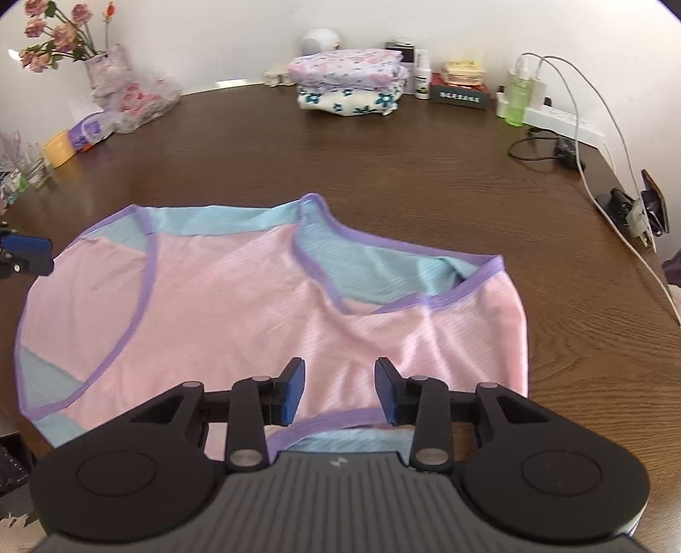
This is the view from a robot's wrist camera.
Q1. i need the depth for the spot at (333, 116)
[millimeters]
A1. 445 mm

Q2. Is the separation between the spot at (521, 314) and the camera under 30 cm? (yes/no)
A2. yes

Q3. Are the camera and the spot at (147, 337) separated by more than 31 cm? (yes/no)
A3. no

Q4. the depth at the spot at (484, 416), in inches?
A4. 2.8 in

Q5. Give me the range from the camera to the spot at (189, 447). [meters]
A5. 0.054 m

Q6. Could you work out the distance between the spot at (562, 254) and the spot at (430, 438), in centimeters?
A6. 28.0 cm

